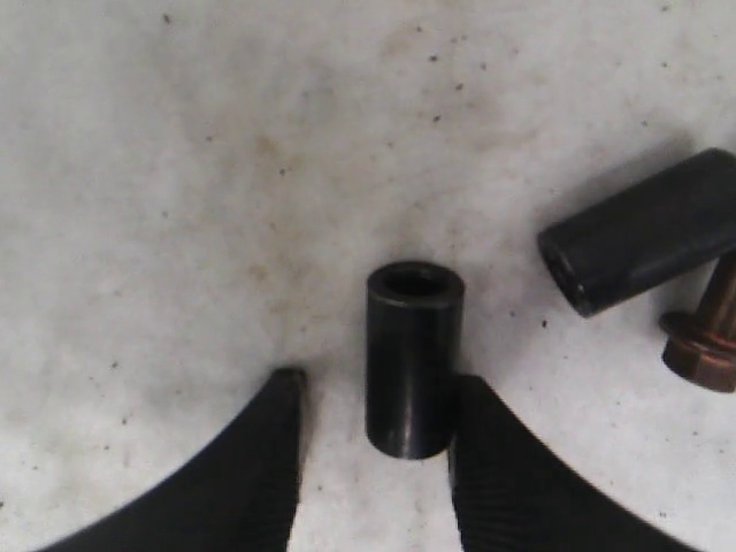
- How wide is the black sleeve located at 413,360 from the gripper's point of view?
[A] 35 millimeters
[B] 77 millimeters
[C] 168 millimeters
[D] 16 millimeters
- [D] 16 millimeters
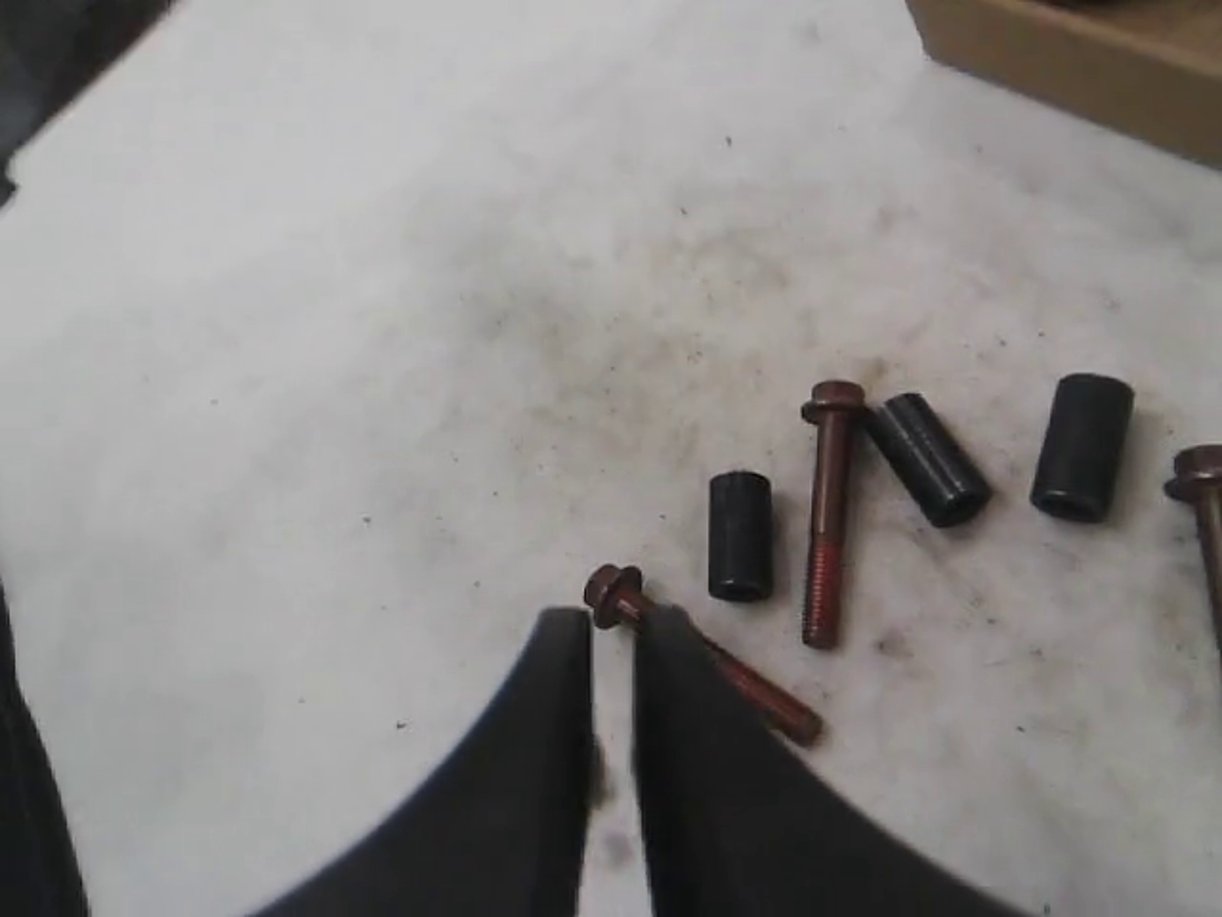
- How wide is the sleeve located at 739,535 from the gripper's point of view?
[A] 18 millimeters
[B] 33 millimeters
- [A] 18 millimeters
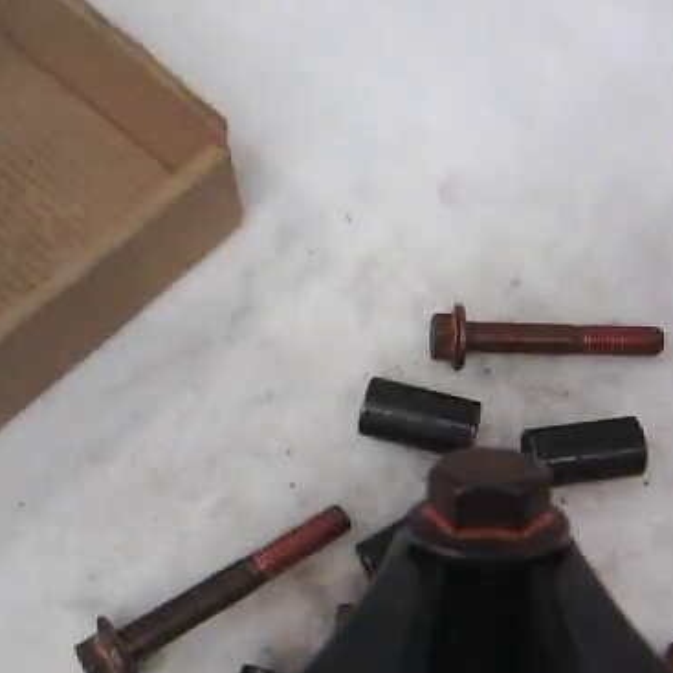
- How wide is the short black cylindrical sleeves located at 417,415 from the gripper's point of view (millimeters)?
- 18 millimeters
